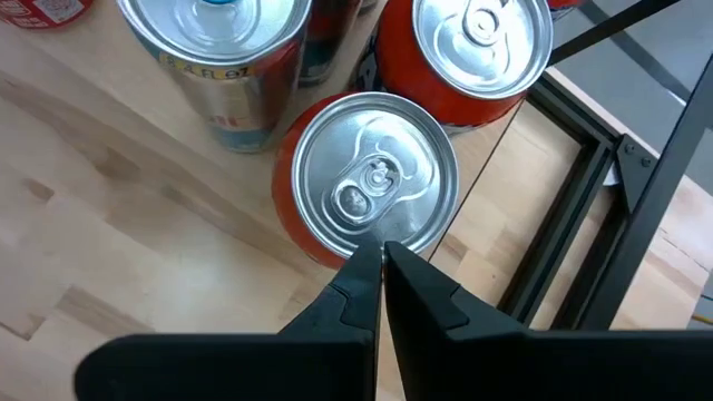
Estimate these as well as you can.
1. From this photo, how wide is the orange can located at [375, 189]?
Around 4.5 cm, I'd say.
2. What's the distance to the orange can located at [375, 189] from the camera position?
It's about 11.7 cm away.
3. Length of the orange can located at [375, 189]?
About 6.3 cm.
